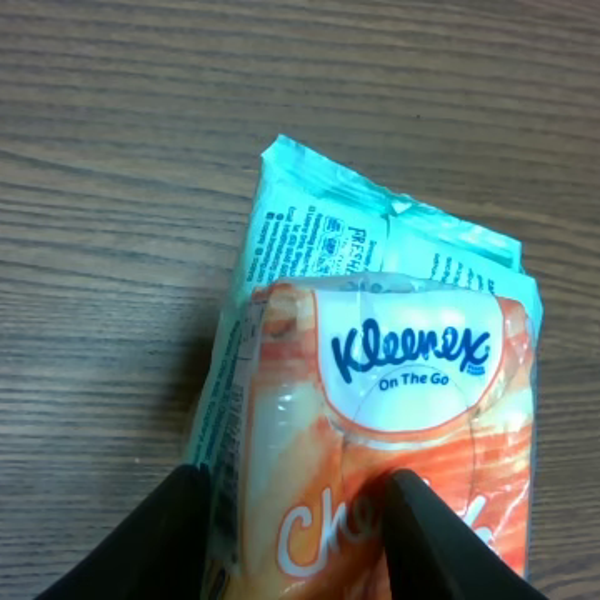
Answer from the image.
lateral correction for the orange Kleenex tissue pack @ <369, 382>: Right
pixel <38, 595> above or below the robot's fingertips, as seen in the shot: Below
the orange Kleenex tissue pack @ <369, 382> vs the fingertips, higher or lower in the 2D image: Higher
